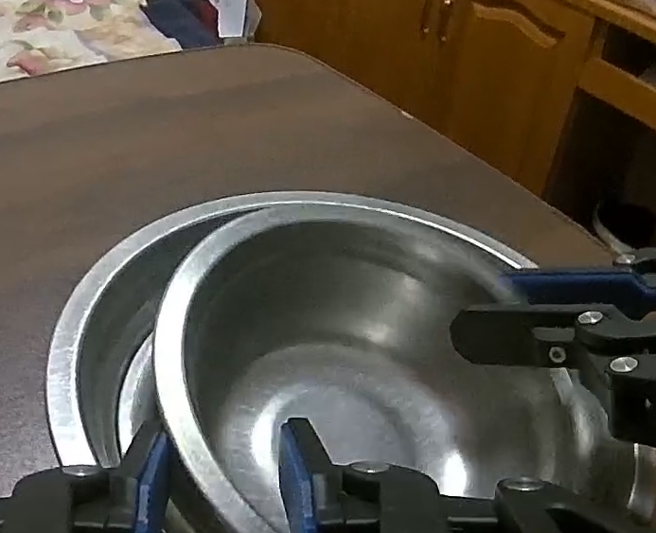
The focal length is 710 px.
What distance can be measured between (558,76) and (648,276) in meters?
1.23

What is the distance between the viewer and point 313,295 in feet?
0.71

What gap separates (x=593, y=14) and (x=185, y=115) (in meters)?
1.07

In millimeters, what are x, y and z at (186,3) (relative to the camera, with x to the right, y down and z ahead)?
(-294, -573, 1435)

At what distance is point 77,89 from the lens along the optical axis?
1.398 ft

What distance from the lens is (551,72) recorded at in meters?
1.33

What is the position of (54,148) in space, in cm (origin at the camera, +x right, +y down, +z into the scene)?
(-14.9, -6.6, 36.3)

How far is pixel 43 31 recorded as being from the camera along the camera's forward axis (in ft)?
3.98

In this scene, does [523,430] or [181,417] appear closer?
[181,417]

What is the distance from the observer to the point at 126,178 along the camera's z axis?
35.1 centimetres

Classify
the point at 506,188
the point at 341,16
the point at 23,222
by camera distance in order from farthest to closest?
the point at 341,16 → the point at 506,188 → the point at 23,222

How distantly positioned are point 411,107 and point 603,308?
5.009 feet

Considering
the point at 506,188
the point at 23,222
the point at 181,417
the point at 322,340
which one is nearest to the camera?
the point at 181,417

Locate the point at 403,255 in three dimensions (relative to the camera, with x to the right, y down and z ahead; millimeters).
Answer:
(24, -4, 222)

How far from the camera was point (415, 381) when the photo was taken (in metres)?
0.22

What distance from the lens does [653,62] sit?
128.1 centimetres

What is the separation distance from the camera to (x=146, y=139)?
15.22 inches

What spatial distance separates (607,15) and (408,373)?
1.20 m

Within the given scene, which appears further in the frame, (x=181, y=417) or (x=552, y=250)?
(x=552, y=250)

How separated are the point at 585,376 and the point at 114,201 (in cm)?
23.8

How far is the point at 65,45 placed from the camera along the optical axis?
3.906ft

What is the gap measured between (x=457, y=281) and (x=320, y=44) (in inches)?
69.00
